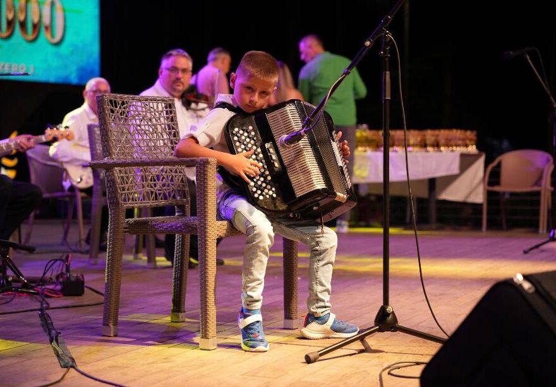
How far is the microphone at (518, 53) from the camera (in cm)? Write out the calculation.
Edges: (503, 55), (537, 50)
Real span parallel to the image plane ≈ 25.2 cm
Span in the image = √((537 - 503)² + (55 - 50)²) = 34 px
Focal length ≈ 1510 px
Distance = focal length · real span / span in the image = 1510 · 25.2 / 34 = 1119.2 cm
